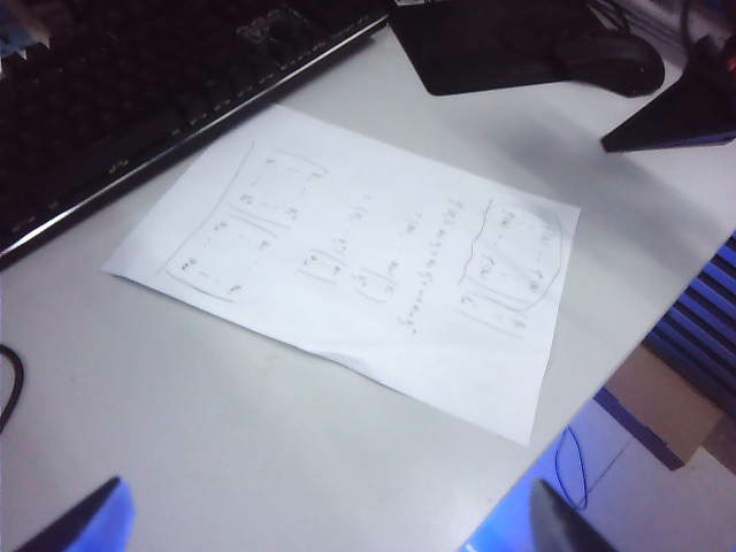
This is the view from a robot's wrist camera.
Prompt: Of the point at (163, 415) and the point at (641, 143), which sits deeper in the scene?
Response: the point at (641, 143)

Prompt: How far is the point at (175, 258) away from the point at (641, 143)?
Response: 0.324 m

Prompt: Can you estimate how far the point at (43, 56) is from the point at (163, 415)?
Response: 0.290 m

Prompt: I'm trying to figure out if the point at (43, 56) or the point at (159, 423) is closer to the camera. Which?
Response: the point at (159, 423)

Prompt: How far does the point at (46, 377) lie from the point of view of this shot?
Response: 0.304 m

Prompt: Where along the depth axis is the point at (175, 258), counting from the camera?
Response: 0.360 m

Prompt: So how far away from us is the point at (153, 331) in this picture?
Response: 0.327 m

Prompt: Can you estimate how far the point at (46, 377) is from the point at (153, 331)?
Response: 0.062 m

